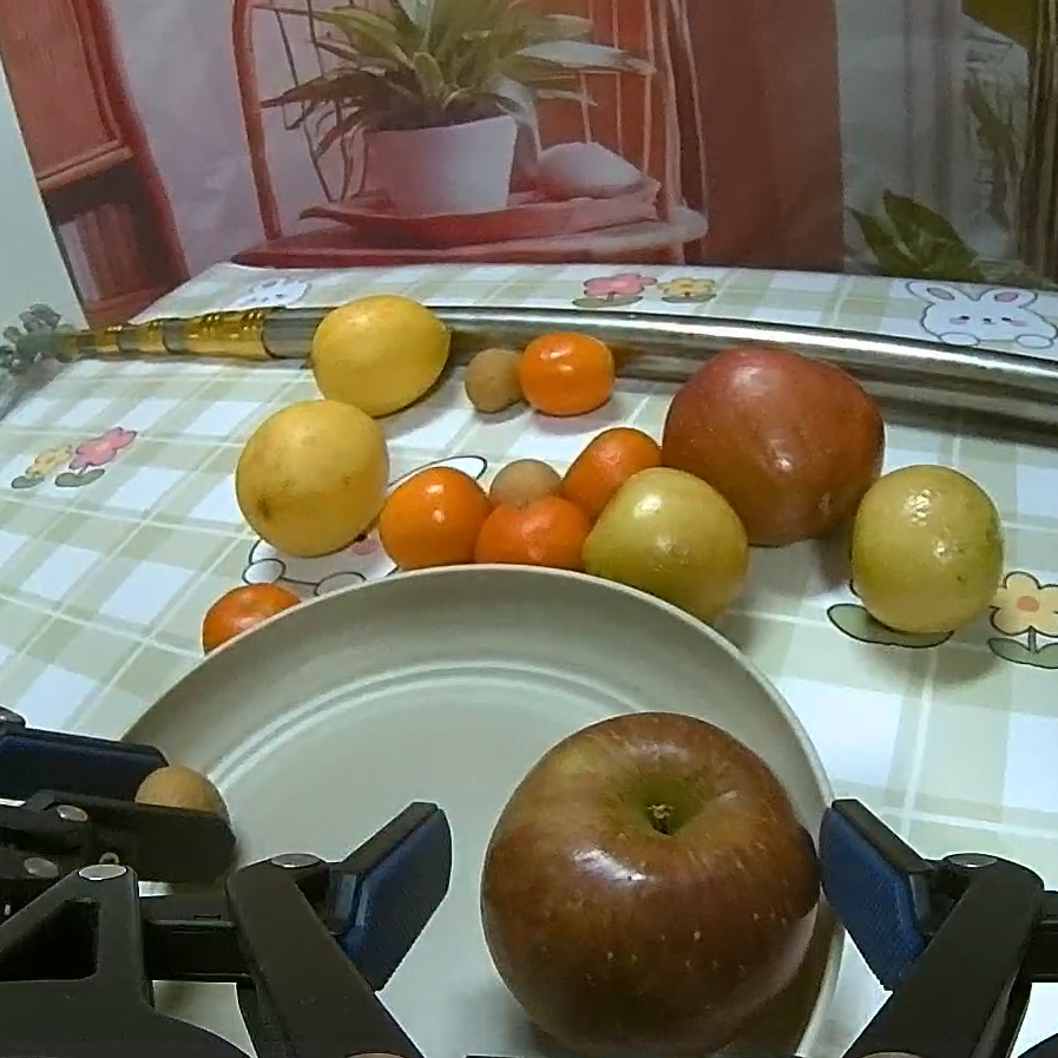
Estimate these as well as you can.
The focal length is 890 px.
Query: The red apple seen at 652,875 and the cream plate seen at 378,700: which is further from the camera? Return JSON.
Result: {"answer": "cream plate"}
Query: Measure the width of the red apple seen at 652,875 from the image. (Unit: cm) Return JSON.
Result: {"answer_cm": 5.6}
